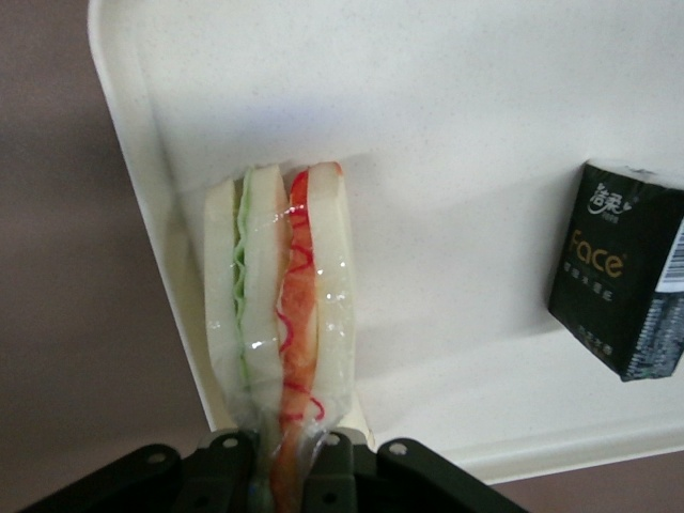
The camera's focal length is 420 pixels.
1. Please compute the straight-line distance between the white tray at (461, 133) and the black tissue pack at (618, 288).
Looks like 8.2 cm.
